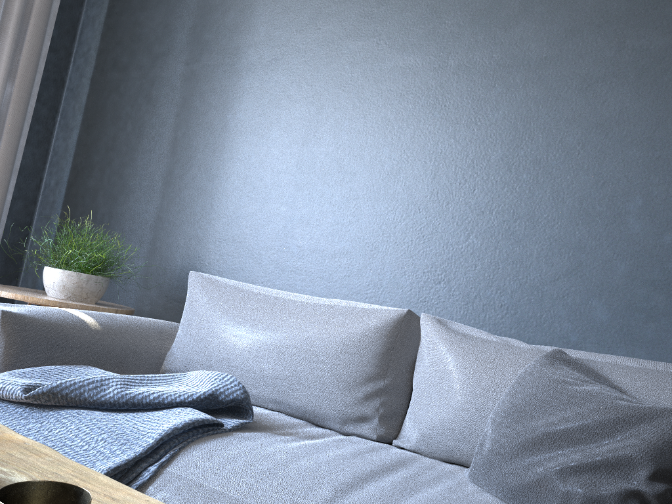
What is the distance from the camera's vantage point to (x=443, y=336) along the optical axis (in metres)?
1.55

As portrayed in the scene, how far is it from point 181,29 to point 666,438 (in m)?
2.60

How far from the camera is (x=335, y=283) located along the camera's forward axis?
7.00 ft

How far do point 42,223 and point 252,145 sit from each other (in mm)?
1333

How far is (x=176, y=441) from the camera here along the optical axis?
49.9 inches

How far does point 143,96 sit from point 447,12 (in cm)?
151

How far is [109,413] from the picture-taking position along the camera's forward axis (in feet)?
4.54

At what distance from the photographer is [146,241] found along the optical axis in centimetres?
263

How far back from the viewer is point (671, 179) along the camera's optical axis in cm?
167

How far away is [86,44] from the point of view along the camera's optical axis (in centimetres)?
308

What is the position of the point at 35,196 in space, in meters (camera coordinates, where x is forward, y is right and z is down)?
(3.03, -1.57, -0.34)

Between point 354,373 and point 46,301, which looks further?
point 46,301

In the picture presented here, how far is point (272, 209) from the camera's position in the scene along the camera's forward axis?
2.33m

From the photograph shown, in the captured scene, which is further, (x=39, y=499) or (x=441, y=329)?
(x=441, y=329)

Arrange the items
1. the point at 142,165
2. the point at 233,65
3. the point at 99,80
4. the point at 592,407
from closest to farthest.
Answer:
the point at 592,407
the point at 233,65
the point at 142,165
the point at 99,80

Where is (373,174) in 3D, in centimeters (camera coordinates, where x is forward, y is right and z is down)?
(213, 14, -32)

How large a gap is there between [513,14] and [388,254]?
0.92 m

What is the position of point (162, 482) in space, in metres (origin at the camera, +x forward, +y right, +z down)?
(1.17, -0.35, 0.45)

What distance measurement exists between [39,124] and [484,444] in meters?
2.77

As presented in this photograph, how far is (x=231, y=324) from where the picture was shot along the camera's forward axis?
184 cm

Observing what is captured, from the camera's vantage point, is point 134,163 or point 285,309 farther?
point 134,163

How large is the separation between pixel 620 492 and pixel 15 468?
0.90 meters

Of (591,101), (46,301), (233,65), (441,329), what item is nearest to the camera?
(441,329)
